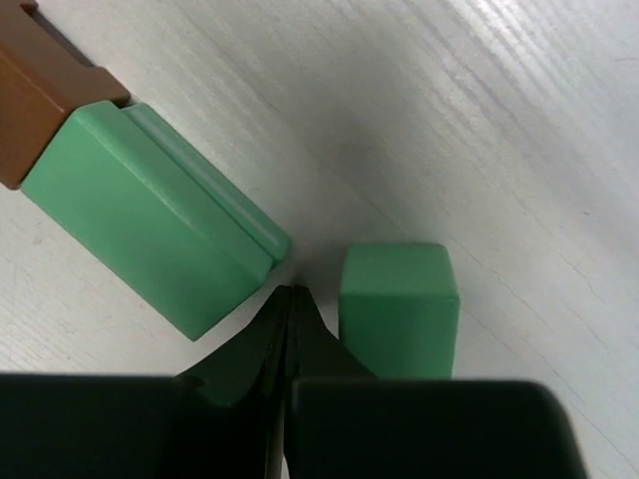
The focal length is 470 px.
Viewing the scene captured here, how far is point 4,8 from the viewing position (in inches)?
4.32

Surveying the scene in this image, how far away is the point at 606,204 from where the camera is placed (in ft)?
0.414

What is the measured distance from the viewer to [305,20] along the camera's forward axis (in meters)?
0.117

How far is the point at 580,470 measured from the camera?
3.1 centimetres

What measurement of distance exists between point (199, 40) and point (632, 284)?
140 mm

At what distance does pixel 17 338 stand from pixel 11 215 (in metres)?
0.053

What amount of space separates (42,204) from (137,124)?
1.23 inches

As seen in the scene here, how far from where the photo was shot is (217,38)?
12.2 centimetres

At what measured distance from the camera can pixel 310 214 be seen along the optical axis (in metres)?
0.139

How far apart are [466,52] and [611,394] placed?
0.389 feet

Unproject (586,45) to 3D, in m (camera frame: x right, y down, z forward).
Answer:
(0.064, -0.047, 0.112)

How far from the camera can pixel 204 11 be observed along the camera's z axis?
0.120 meters

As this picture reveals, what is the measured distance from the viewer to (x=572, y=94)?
4.58 inches

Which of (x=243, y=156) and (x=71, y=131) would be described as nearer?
(x=71, y=131)

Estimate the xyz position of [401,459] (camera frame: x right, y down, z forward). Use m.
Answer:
(0.005, 0.015, 0.030)

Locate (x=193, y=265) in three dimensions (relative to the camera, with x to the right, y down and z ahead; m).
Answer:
(-0.032, 0.007, 0.116)

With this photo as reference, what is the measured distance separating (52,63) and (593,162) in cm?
13.9

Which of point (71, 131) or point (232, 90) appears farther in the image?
point (232, 90)

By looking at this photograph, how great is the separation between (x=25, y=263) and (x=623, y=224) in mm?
189

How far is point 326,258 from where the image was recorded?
144 mm
